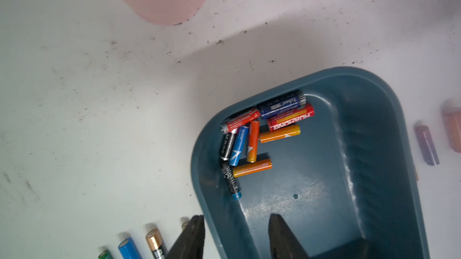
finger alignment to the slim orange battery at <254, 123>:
Right 1.7 cm, then up 0.8 cm.
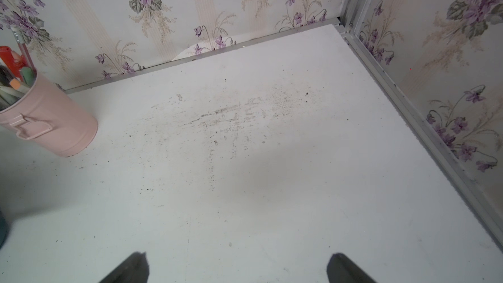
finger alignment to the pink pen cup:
Left 29.3 cm, then up 0.5 cm.
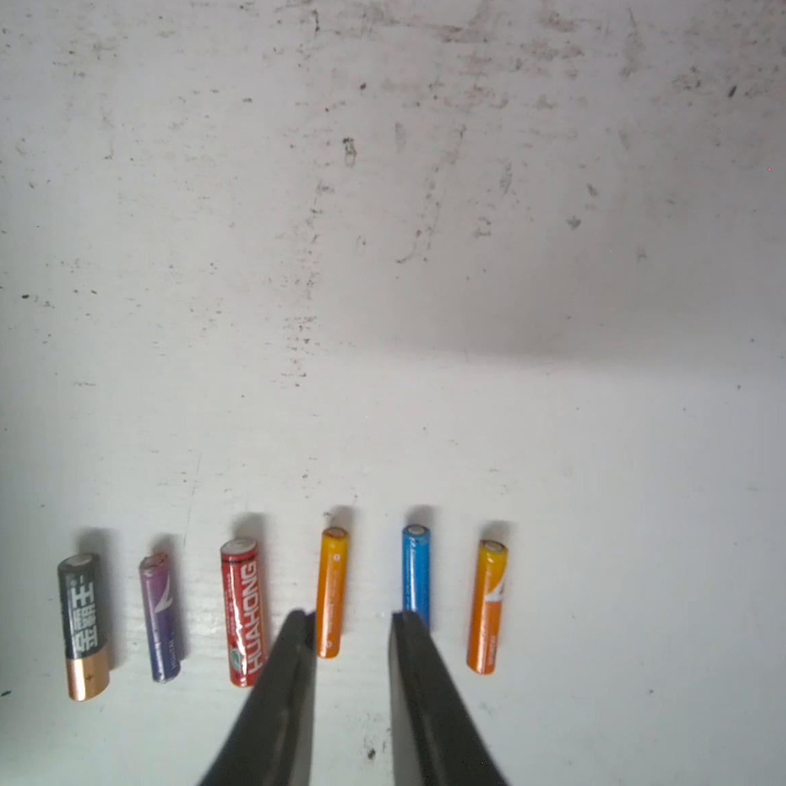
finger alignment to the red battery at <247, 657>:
Left 3.4 cm, then down 6.9 cm.
